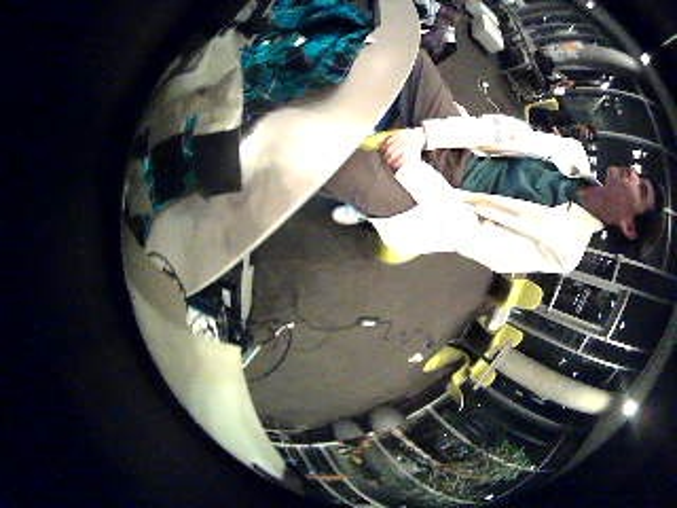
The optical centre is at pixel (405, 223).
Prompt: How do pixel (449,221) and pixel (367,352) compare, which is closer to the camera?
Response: pixel (449,221)

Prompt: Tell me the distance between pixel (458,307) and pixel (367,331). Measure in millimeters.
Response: 1228

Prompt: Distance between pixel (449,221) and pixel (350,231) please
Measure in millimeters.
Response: 689

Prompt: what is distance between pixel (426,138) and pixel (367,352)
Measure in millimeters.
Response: 1631

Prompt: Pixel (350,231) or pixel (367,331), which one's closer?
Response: pixel (350,231)

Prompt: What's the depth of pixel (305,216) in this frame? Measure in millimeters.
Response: 779

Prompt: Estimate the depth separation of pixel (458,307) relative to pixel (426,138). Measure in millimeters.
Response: 1383

